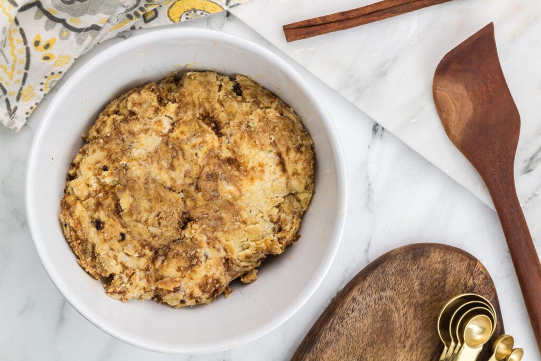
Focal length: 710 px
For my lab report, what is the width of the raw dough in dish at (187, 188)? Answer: 17.6 cm
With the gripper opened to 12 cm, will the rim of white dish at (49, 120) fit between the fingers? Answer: Nope
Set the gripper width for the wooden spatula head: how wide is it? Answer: 6.0 cm
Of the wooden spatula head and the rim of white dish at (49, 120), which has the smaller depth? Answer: The rim of white dish
